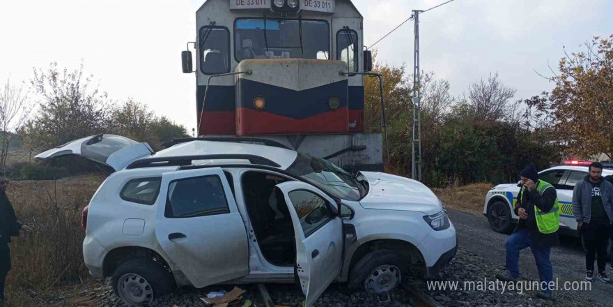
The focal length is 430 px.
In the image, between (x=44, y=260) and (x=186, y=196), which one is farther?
(x=44, y=260)

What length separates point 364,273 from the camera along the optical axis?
482 cm

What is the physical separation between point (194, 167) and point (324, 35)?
4183mm

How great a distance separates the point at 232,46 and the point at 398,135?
1187 cm

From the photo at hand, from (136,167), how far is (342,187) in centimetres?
253

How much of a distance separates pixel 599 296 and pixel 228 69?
6603 mm

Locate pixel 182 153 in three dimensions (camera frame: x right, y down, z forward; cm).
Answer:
(-157, 0, 543)

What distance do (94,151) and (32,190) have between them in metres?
7.46

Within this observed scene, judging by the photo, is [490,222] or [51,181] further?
[51,181]

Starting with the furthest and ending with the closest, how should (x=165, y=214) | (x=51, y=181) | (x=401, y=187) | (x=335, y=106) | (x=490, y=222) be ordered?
1. (x=51, y=181)
2. (x=490, y=222)
3. (x=335, y=106)
4. (x=401, y=187)
5. (x=165, y=214)

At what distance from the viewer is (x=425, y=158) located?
1730 cm

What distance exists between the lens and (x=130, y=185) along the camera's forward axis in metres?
4.99

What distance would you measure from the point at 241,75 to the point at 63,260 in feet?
12.9

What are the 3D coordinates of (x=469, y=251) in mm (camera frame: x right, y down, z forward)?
(2701, 1625, 7125)

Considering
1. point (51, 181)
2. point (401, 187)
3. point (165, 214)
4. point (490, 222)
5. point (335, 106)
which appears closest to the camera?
point (165, 214)

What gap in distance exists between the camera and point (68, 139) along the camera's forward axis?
20625 mm

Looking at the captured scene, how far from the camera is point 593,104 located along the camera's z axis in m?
12.6

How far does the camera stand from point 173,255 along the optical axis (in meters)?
4.69

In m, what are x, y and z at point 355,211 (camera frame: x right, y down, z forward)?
(0.57, 0.66, 4.94)

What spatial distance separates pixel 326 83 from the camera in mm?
7469

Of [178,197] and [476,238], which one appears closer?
[178,197]

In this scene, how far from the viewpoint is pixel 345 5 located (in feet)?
26.7

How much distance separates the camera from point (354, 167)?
7492mm
